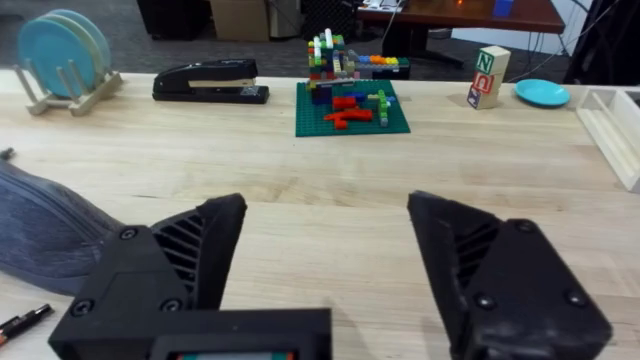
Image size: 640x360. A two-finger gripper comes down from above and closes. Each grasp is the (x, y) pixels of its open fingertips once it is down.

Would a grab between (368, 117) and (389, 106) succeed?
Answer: Yes

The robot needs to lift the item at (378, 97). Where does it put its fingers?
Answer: [[370, 118], [392, 112]]

